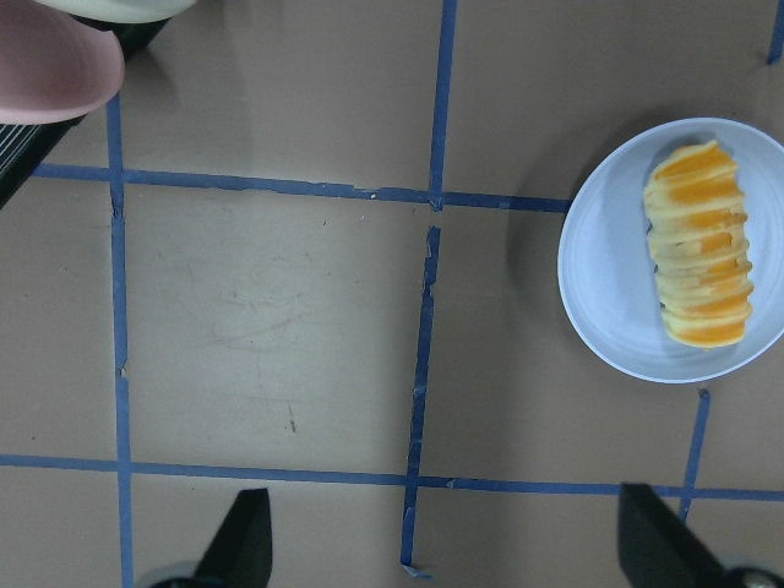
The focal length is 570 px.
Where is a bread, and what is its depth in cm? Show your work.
Location: (698, 245)
Opposite edges: (689, 146), (708, 347)
Span in the image = sqrt((708 - 689)^2 + (347 - 146)^2) = 202 px
Real span ≈ 14.8 cm
Depth = focal length * real span / span in the image = 570 * 14.8 / 202 = 41.8 cm
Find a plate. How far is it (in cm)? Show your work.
Location: (605, 263)
Opposite edges: (670, 123), (670, 382)
Span in the image = 382 - 123 = 259 px
Real span ≈ 19.8 cm
Depth = focal length * real span / span in the image = 570 * 19.8 / 259 = 43.6 cm
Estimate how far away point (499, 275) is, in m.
0.45
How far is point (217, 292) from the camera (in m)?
0.45
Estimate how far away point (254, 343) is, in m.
0.46
